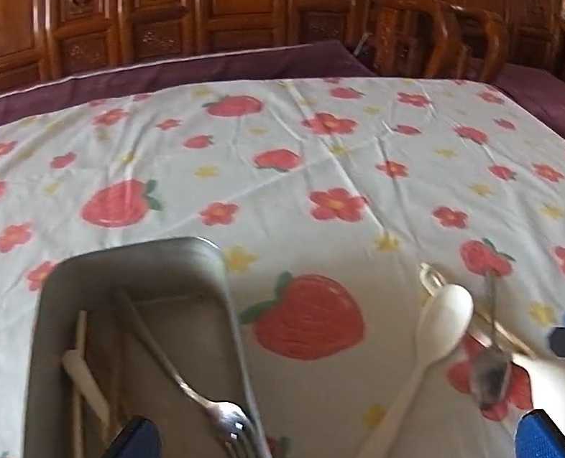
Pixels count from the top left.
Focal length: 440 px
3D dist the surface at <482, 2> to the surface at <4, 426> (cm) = 162.7
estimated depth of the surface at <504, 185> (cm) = 45.9
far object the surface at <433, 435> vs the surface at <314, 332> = surface at <314, 332>
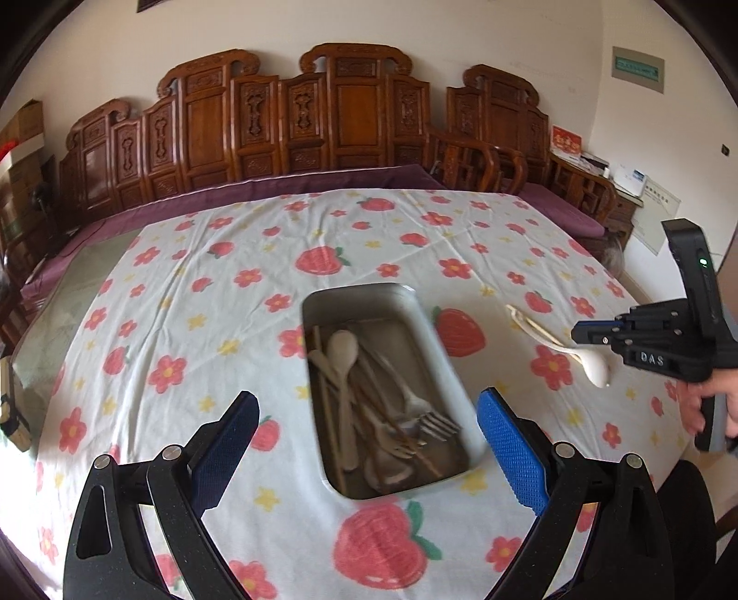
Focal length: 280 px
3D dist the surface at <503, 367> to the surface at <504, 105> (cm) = 154.4
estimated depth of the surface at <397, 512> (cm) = 18.9
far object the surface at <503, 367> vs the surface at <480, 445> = surface at <503, 367>
